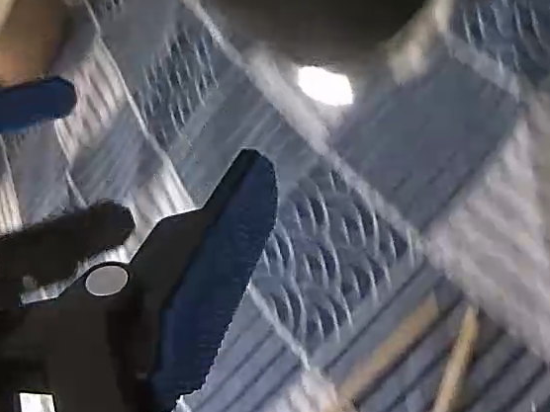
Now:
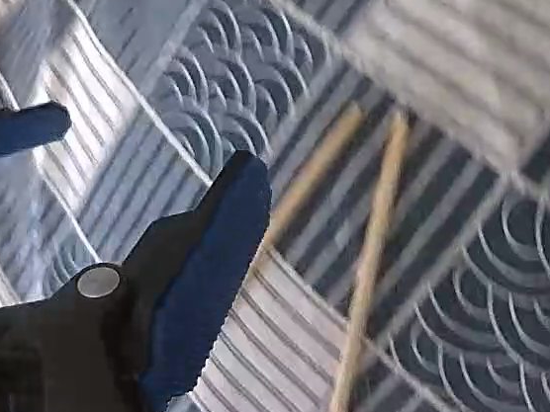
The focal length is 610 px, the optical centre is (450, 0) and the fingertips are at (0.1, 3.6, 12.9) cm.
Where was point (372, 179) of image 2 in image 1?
[443, 360]
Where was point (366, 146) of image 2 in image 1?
[439, 332]
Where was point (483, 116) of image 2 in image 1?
[543, 316]
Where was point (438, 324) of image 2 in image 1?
out of view
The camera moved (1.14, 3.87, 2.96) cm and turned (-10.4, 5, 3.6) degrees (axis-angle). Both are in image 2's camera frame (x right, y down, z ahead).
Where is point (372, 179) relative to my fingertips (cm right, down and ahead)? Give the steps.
Match in image 1: (443, 360)
Lens distortion: too large to triangulate
Depth by eye ≈ 19.0 cm
Right of the camera ≈ -2.5 cm
Down from the camera ≈ 5.8 cm
From the fingertips = (right, down, depth) - fingertips = (-2.5, 5.8, 19.0) - (0.1, 3.6, 12.9) = (-2.6, 2.2, 6.1) cm
Between the fingers? no
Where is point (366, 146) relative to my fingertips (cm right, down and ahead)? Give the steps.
Match in image 1: (439, 332)
Lens distortion: too large to triangulate
Depth by eye ≈ 19.4 cm
Right of the camera ≈ -2.7 cm
Down from the camera ≈ 4.8 cm
From the fingertips = (right, down, depth) - fingertips = (-2.7, 4.8, 19.4) - (0.1, 3.6, 12.9) = (-2.8, 1.2, 6.5) cm
Between the fingers? no
